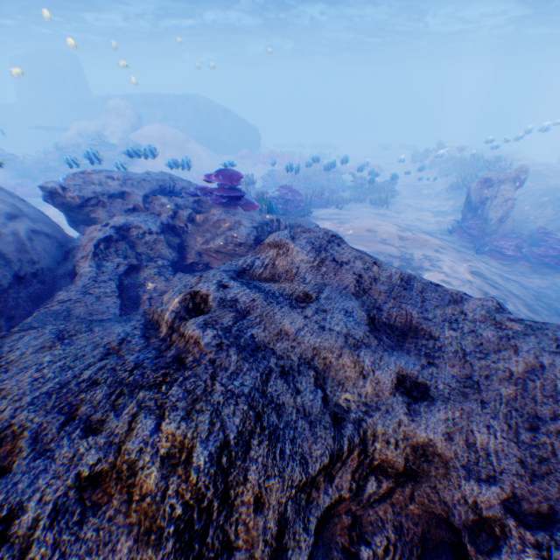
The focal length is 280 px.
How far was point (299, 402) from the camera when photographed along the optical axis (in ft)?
5.10

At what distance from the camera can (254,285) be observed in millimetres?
2291

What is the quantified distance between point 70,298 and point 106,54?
58351 mm

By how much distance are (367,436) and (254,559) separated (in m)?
0.82

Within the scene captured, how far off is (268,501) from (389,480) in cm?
86

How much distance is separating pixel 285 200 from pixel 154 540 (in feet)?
35.8

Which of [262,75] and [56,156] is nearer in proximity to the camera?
[56,156]

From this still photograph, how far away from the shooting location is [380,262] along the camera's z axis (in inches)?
115

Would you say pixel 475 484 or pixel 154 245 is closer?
pixel 475 484

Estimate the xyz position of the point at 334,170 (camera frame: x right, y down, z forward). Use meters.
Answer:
(4.04, -8.12, 20.70)

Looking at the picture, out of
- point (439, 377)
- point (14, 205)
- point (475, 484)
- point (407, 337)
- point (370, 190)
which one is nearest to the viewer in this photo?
point (475, 484)

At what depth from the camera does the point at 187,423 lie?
1.27 meters

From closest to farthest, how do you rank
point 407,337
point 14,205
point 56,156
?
point 407,337 → point 14,205 → point 56,156

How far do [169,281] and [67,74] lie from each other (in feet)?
140

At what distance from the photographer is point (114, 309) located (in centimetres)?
352

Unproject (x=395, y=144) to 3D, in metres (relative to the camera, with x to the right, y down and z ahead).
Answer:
(19.53, -22.77, 47.16)

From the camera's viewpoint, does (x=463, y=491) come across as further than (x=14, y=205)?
No

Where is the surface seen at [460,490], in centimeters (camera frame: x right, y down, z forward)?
(104, 121, 160)

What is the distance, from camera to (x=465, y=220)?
42.5 ft

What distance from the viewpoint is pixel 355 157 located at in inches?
1329

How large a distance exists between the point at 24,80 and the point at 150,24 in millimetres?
17963

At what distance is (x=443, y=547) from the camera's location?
1.81 m

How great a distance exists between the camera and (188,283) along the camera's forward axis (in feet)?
7.95
